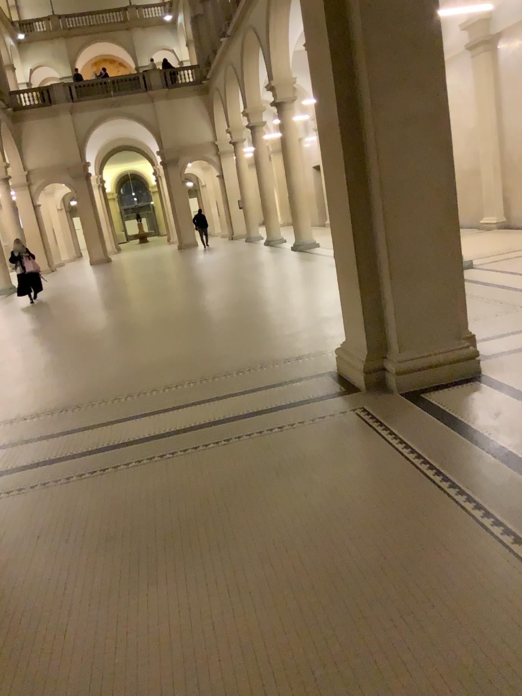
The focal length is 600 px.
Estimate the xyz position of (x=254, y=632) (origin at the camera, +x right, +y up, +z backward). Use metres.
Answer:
(-0.02, -1.10, -2.31)

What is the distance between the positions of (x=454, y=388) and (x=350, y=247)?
1339 millimetres

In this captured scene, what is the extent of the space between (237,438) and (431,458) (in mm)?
1432

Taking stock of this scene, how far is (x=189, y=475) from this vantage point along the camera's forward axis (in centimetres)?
382

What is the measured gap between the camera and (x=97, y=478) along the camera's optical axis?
4.01m

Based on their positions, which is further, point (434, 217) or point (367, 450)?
point (434, 217)

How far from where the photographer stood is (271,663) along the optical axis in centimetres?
214

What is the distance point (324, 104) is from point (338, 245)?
1048mm

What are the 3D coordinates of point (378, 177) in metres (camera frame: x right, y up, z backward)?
(0.86, 1.25, -4.38)

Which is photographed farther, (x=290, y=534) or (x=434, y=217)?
(x=434, y=217)

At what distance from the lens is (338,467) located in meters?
3.58

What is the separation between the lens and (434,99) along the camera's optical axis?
4368mm

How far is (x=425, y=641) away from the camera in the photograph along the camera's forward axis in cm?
212

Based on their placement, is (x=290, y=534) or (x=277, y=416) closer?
(x=290, y=534)

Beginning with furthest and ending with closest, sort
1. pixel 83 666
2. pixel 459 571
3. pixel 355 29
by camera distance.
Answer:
pixel 355 29 > pixel 459 571 > pixel 83 666

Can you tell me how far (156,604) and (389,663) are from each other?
40.7 inches

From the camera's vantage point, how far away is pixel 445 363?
4.69m

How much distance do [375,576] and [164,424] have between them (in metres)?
2.60

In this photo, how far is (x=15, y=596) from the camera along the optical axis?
9.24 feet

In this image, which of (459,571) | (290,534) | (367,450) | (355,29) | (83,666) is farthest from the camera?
(355,29)

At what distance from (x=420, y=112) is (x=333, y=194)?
0.84 m

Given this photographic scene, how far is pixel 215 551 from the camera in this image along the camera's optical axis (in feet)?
9.58

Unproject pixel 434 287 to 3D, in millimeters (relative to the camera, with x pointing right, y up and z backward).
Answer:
(1337, 468, -4600)
